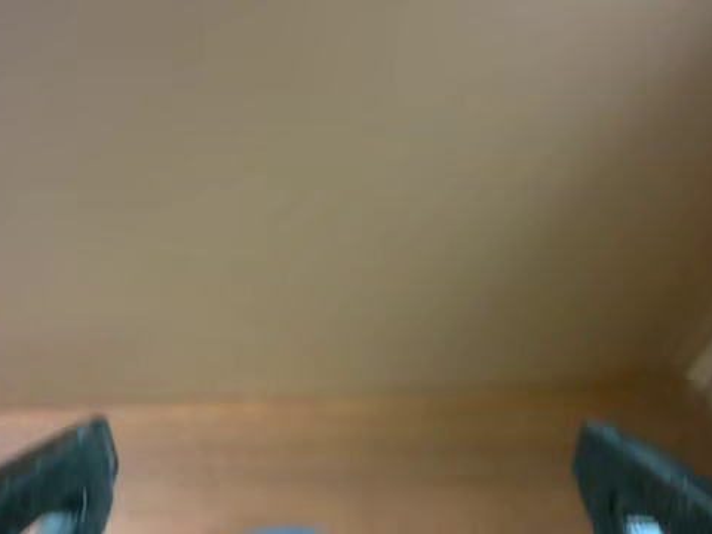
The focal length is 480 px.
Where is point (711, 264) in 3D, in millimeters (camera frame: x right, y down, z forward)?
(391, -2, 522)

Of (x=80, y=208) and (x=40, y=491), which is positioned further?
(x=80, y=208)

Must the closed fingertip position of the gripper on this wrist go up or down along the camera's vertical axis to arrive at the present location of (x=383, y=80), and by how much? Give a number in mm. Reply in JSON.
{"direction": "up", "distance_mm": 177}

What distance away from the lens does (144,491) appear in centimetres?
50.9

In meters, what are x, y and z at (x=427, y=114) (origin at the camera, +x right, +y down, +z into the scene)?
(0.058, -0.123, 0.388)

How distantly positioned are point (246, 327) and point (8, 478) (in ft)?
1.53

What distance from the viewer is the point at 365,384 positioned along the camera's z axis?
606 millimetres

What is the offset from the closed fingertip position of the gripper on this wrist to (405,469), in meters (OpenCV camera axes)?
(0.055, 0.190, 0.437)

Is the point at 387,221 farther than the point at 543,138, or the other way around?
the point at 387,221

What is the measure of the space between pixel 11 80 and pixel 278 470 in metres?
0.44

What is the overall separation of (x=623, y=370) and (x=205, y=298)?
0.54 meters

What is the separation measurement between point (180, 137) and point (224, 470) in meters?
0.36

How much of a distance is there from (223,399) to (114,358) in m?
0.14

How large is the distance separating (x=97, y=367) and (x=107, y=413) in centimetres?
7.4

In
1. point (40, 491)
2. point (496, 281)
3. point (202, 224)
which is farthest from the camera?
point (496, 281)

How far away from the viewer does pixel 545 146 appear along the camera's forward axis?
41.5cm

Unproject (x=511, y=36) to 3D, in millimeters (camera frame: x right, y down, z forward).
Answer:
(115, -172, 355)

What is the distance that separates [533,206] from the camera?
17.94 inches

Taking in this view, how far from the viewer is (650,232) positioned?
19.16 inches

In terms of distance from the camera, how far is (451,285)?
0.51m

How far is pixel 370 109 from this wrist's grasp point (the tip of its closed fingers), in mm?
329

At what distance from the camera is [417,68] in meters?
0.36

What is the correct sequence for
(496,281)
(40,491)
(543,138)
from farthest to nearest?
(496,281)
(543,138)
(40,491)

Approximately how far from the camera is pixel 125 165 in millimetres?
397

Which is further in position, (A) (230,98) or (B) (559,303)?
(B) (559,303)

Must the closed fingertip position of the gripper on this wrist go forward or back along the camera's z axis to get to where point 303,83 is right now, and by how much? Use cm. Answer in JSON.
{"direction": "forward", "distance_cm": 27.0}

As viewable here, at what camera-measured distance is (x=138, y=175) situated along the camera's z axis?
0.40 meters
